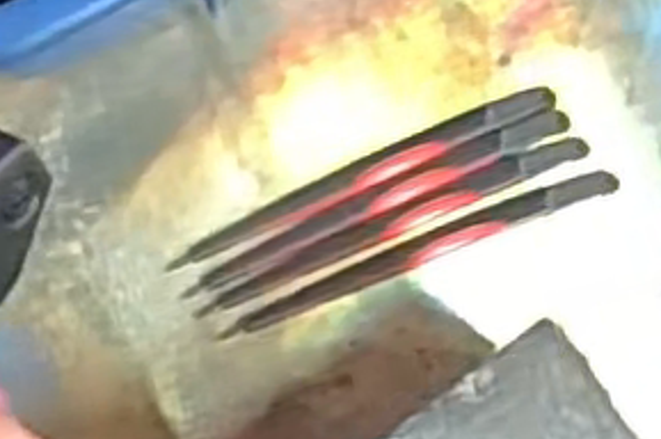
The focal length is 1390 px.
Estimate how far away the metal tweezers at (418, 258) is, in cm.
35.6
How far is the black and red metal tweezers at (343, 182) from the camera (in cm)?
36.0
